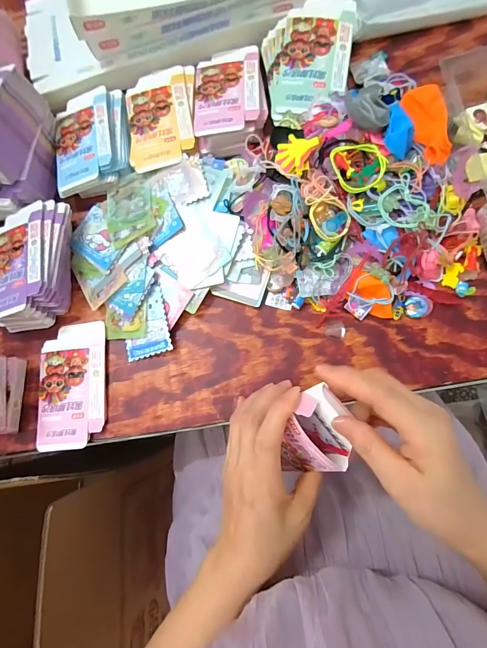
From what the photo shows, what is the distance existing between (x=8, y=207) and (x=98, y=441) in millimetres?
324

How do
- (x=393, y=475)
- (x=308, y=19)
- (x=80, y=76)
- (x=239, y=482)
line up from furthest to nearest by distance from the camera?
(x=80, y=76) → (x=308, y=19) → (x=239, y=482) → (x=393, y=475)

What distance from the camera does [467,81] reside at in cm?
44.4

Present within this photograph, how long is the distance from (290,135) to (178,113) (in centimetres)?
16.0

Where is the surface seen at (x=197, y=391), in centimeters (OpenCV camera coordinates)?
(-5.5, 8.1, 40.7)

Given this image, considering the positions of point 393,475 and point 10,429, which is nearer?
point 393,475

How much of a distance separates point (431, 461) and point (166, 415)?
0.281 meters

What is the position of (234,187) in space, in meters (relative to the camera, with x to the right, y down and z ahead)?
(-0.011, -0.172, 0.427)

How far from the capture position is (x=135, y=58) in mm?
466

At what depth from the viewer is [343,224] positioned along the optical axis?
1.264 feet

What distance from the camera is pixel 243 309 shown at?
1.378 ft

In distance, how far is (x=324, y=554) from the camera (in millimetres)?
313

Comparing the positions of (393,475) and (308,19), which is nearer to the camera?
(393,475)

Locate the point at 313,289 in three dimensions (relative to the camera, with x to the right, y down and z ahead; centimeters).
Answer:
(8.2, -4.1, 39.8)

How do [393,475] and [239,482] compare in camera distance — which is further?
[239,482]

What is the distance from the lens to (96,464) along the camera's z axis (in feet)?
2.818

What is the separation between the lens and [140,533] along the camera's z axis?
1.964 ft

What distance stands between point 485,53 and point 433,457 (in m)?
0.529

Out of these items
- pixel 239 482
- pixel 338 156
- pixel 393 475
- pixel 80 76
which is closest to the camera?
pixel 393 475

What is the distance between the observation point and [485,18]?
463 millimetres

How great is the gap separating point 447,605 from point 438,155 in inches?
15.79

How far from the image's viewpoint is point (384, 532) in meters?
0.327

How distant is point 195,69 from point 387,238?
0.350 m
